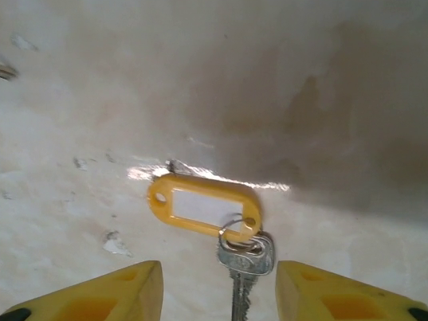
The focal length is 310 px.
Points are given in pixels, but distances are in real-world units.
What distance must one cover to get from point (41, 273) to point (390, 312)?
0.592ft

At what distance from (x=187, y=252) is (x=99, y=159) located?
57 millimetres

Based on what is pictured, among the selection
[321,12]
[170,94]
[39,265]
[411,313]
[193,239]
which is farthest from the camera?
[39,265]

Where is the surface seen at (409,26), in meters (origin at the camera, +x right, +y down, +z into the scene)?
(0.055, -0.038, 0.087)

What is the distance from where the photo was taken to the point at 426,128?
3.73 inches

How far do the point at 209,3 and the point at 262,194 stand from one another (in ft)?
0.23

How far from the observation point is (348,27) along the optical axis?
0.09 meters

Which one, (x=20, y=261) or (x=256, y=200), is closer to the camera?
(x=256, y=200)

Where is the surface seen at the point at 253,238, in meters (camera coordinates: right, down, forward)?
(0.016, 0.032, 0.127)

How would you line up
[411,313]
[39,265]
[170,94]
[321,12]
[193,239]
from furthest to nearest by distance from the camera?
[39,265]
[193,239]
[170,94]
[321,12]
[411,313]

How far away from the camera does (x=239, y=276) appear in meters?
0.14

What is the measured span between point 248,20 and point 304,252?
0.289 feet

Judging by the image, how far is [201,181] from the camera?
0.12m

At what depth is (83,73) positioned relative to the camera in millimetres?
123

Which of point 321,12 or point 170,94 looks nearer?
point 321,12

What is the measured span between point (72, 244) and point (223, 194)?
91 millimetres

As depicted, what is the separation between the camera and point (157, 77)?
0.11 meters

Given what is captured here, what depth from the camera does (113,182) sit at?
0.14 meters

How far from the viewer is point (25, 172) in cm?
15.2

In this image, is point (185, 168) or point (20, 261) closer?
point (185, 168)

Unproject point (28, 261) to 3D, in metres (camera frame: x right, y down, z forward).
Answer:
(-0.105, 0.057, 0.178)

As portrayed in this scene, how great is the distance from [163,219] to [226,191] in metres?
0.03

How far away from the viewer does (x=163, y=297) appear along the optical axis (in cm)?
15.6
